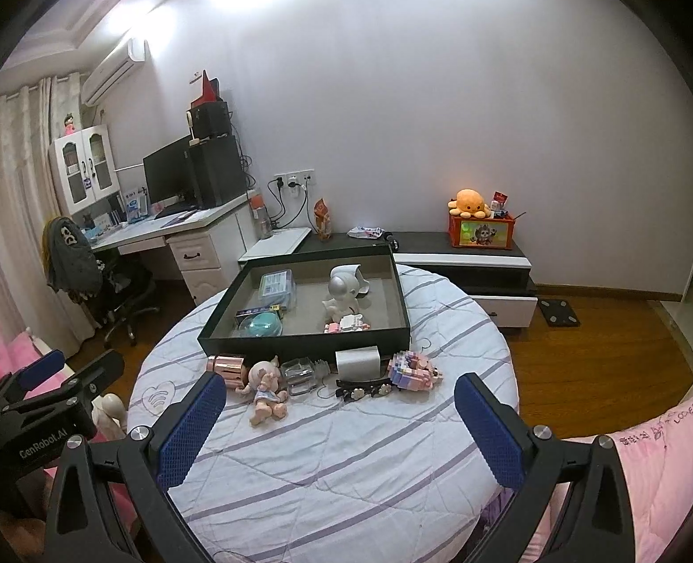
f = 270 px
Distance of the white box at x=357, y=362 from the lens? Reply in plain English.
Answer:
Roughly 29.4 cm.
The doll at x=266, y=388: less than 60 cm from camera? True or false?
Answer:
true
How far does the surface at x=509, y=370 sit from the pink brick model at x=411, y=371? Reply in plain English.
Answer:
Somewhere around 13.6 cm.
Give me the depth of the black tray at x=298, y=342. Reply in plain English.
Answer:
The depth is 31.5 cm.
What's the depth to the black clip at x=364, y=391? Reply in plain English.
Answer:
I'd estimate 28.5 cm.
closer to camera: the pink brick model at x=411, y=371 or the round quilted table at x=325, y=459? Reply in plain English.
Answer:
The round quilted table is closer.
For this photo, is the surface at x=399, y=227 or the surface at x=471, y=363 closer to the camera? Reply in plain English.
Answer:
The surface at x=471, y=363, I think.
